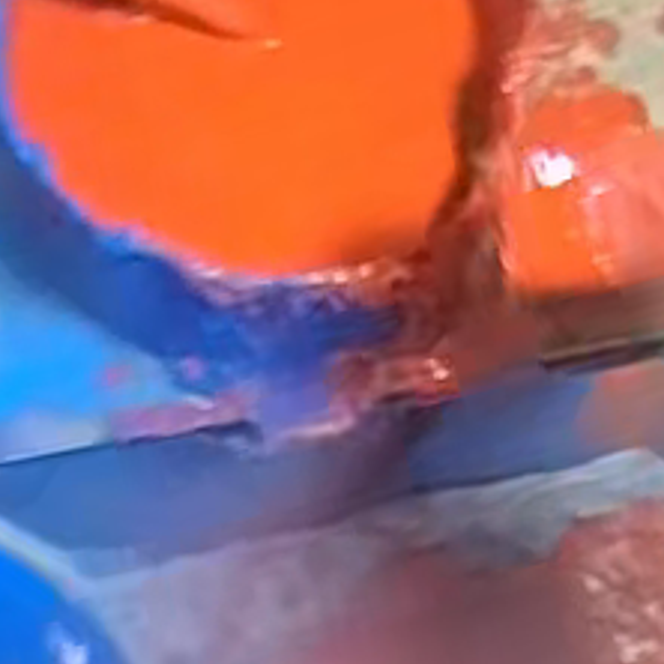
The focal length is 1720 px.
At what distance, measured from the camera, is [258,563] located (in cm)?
75.9

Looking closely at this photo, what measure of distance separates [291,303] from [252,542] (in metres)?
0.286

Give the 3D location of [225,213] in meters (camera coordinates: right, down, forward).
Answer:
(-0.032, -0.035, 0.516)

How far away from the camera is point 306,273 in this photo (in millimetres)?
486

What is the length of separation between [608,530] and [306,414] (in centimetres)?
26.2

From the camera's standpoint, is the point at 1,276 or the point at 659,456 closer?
the point at 1,276

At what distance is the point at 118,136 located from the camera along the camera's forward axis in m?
0.529

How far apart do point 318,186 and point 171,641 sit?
11.29 inches

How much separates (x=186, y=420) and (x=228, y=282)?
8.9cm

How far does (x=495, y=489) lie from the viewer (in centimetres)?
78.5

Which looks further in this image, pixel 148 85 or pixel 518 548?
pixel 518 548

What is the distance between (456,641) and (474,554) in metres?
0.040

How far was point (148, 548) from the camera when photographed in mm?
740

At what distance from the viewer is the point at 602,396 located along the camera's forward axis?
0.809 m

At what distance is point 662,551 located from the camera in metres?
0.767

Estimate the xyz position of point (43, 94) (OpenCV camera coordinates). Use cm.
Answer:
(-8.9, -7.4, 53.1)

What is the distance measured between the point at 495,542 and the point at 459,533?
0.054ft

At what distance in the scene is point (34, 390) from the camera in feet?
1.830

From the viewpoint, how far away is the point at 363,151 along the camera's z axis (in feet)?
1.745

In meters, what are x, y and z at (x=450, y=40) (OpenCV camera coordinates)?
(0.037, -0.093, 0.554)
